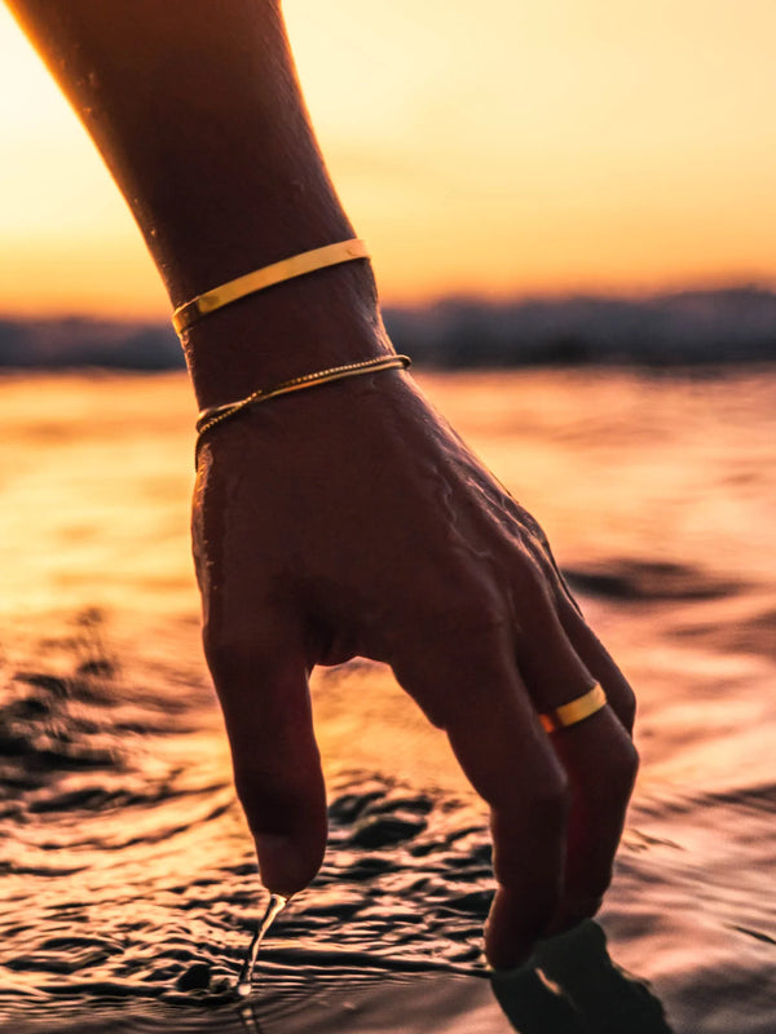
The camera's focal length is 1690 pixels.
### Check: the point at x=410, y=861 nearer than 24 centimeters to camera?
no

